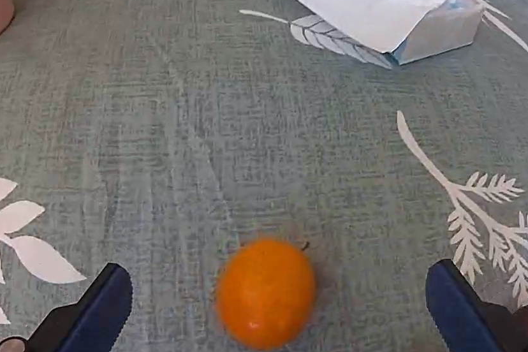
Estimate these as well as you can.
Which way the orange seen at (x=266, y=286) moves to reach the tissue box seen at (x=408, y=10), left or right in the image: right.
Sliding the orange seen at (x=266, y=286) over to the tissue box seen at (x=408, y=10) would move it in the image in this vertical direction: up.
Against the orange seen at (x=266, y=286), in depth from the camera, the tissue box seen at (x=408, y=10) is farther.
